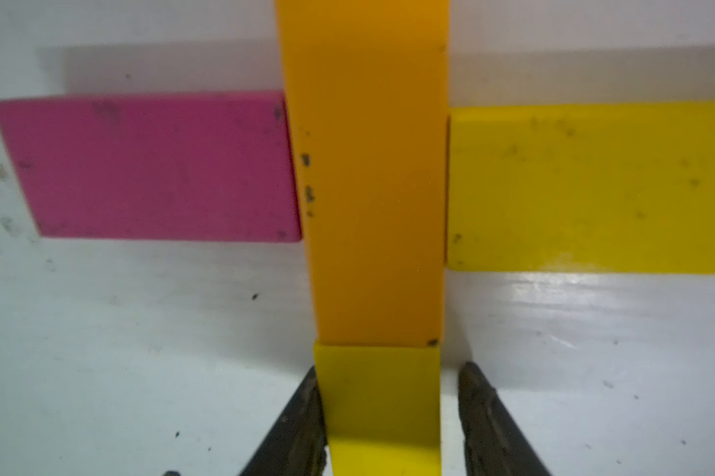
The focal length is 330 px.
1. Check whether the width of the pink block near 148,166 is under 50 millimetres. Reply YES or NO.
YES.
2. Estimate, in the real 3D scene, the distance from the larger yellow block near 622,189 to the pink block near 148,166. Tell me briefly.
Around 92 millimetres.
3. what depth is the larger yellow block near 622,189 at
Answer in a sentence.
It's about 61 millimetres away.
